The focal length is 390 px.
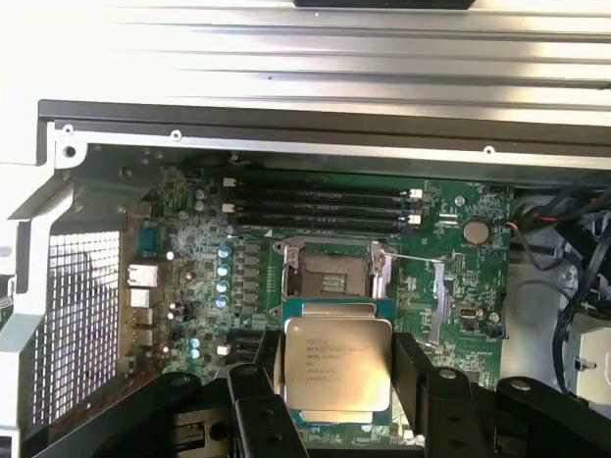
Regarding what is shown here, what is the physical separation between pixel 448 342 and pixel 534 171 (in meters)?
0.157

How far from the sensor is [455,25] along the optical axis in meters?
0.336

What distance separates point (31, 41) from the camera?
1.155 ft

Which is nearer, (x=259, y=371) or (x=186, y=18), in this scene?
(x=259, y=371)

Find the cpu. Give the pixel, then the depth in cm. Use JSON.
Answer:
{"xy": [338, 364], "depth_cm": 13.8}

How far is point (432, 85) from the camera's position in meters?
0.337

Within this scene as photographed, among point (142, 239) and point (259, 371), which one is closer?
point (259, 371)

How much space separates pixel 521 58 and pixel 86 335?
0.404 metres

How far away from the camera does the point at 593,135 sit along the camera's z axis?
165 millimetres

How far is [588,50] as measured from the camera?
0.335 m

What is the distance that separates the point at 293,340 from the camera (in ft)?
0.459

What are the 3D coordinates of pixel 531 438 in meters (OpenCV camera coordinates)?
(0.053, 0.050, 0.090)

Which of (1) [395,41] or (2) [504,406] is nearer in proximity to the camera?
(2) [504,406]

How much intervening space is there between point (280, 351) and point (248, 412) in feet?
0.168

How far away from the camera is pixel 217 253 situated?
0.324 metres

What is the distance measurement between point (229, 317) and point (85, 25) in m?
0.294

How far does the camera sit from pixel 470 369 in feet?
1.047

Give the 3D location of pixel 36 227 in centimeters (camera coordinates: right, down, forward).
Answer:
(-13.4, -0.1, 19.1)
